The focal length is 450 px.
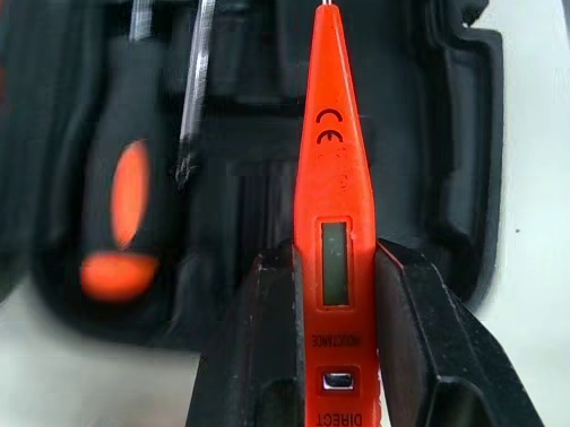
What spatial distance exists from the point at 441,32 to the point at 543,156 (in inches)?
2.36

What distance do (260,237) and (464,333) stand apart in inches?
3.29

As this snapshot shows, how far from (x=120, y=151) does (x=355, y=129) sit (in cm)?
7.8

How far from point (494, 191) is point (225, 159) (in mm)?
84

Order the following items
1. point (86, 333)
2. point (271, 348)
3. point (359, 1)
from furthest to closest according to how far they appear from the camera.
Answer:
point (359, 1), point (86, 333), point (271, 348)

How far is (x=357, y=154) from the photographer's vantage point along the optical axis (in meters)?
0.092

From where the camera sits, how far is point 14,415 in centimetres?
13.7

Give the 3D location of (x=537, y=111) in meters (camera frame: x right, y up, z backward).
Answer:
(0.095, 0.039, -0.166)

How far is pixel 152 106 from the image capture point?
5.68 inches

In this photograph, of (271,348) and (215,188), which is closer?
(271,348)

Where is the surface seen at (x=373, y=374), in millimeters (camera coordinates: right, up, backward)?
(17, -31, -85)

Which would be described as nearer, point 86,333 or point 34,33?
point 86,333

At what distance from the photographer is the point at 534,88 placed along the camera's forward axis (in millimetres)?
168

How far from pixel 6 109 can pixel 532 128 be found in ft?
0.589

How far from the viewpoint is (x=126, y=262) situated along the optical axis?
130mm

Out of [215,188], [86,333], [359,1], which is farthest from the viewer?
[359,1]

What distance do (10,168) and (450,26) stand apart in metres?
0.144

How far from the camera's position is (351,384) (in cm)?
8.5

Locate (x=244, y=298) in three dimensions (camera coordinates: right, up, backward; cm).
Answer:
(-0.7, -1.4, -7.5)

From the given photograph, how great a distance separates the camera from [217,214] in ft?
0.463

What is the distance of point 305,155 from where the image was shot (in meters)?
0.092

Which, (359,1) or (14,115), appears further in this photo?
(359,1)

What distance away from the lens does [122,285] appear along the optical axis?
0.130 m
